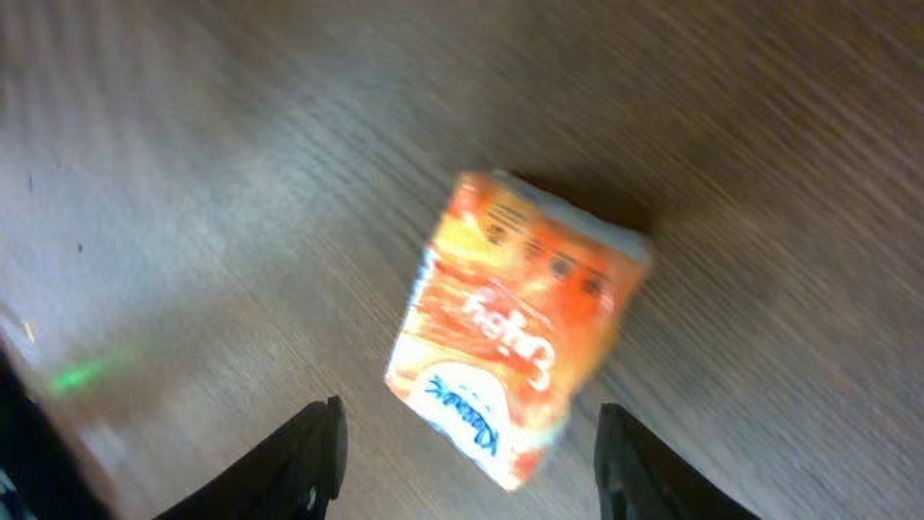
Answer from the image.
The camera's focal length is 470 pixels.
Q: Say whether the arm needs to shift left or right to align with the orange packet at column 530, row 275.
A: right
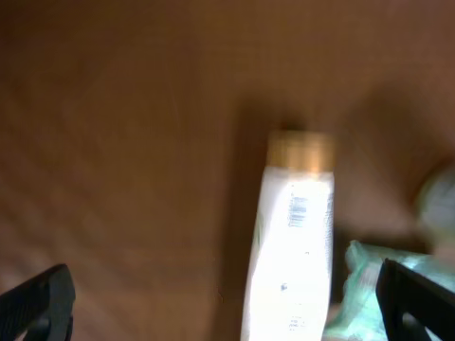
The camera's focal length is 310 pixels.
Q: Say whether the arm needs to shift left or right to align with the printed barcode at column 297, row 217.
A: right
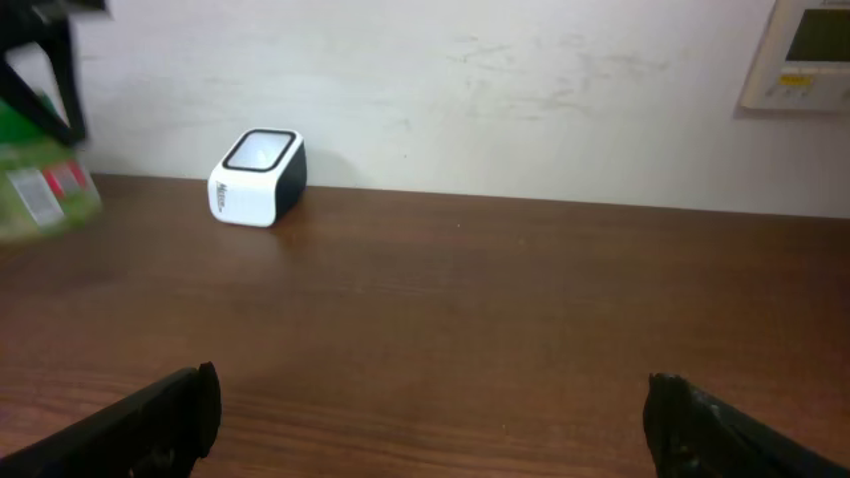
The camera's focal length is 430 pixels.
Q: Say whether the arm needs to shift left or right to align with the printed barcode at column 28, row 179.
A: left
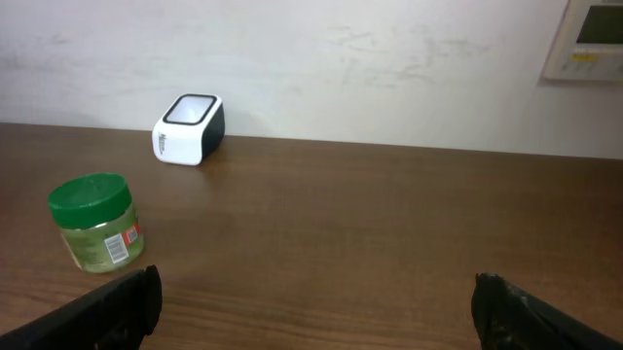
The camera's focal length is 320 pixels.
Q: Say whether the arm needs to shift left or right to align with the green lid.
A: left
